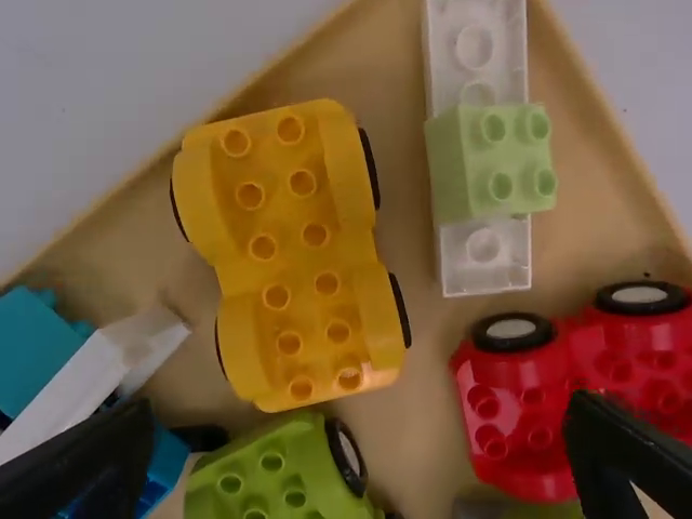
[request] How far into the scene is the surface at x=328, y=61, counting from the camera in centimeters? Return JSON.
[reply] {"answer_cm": 15.0}
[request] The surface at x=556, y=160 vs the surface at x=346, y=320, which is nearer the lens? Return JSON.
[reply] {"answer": "surface at x=346, y=320"}
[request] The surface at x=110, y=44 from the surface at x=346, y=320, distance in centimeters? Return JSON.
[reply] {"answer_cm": 12.7}
